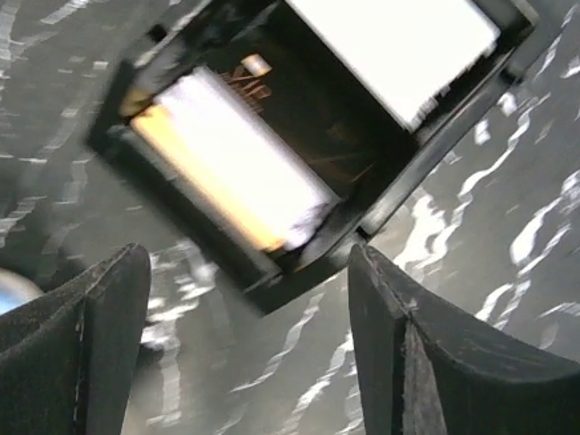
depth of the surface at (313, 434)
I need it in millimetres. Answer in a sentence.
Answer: The surface at (313, 434) is at a depth of 313 millimetres.
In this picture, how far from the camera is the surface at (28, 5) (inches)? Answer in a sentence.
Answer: The distance between the lens and the surface at (28, 5) is 11.5 inches.
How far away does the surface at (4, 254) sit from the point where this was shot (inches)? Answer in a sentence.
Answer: The distance from the camera to the surface at (4, 254) is 11.5 inches.
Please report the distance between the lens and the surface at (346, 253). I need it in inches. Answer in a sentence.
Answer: The distance from the camera to the surface at (346, 253) is 9.2 inches.
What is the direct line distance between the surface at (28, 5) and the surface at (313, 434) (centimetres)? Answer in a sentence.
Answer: The distance of the surface at (28, 5) from the surface at (313, 434) is about 27.1 centimetres.
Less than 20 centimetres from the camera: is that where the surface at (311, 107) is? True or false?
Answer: False
